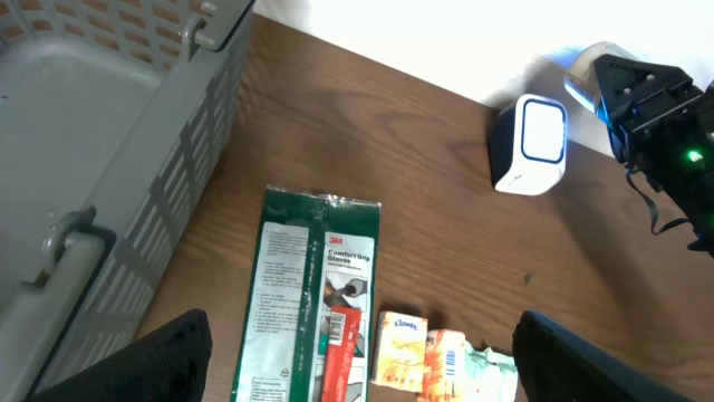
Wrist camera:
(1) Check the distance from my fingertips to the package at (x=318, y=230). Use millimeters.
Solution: ~331 millimeters
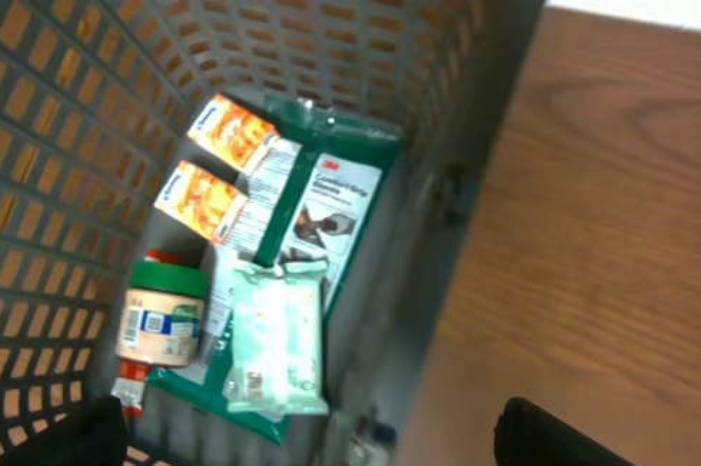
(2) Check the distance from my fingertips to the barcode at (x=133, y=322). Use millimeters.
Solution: ~316 millimeters
